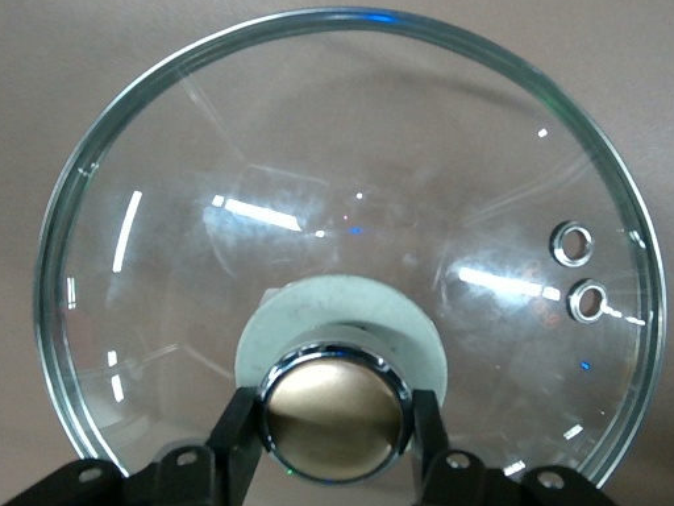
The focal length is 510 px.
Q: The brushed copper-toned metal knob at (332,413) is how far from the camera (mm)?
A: 144 millimeters
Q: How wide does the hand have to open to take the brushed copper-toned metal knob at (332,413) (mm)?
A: 43 millimeters
